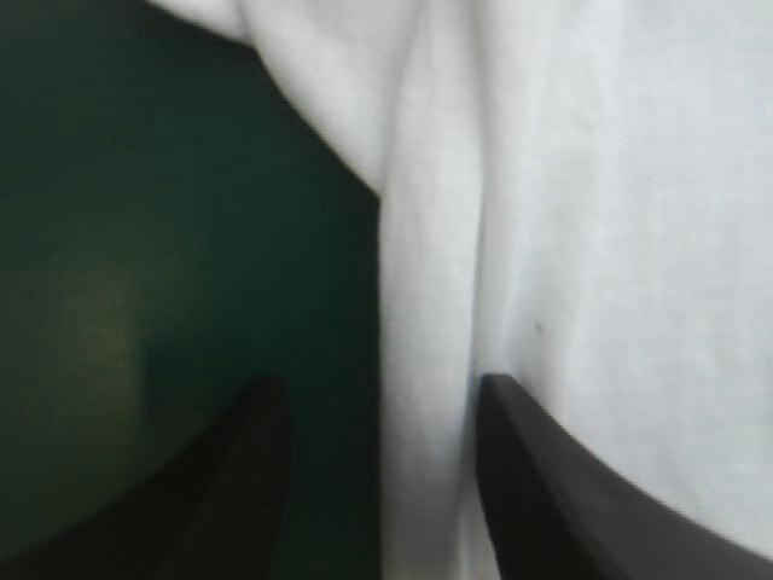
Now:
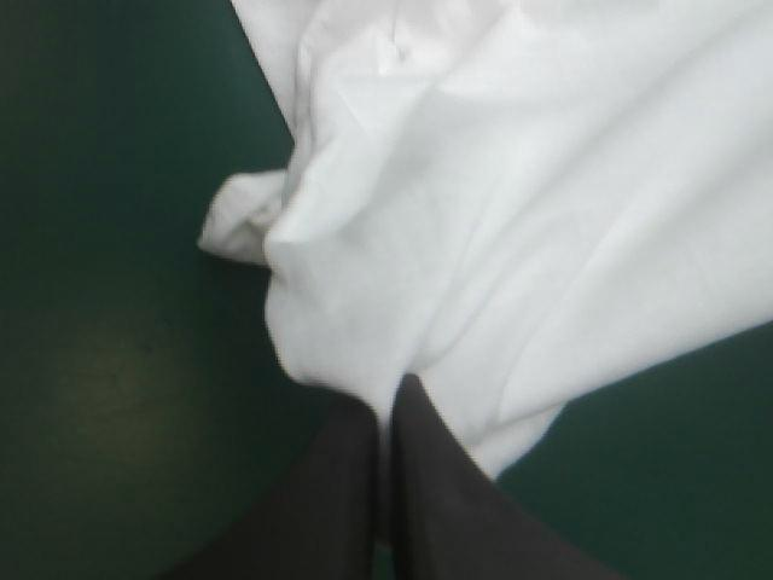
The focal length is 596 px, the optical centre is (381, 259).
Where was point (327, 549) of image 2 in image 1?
on the gripper
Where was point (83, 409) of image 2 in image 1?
out of view
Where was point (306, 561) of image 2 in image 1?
on the gripper
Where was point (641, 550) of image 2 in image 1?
out of view
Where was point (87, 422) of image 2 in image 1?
out of view
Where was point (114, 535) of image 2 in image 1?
out of view
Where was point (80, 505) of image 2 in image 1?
out of view
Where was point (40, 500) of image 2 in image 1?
out of view
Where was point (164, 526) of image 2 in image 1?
out of view
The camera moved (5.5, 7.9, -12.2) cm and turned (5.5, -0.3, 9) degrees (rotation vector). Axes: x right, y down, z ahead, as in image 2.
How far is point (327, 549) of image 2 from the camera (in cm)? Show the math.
In image 1: it moves with the camera, so can't triangulate
Depth ≈ 6.3 cm
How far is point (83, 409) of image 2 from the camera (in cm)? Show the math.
In image 1: out of view, so can't triangulate
Depth ≈ 23.9 cm
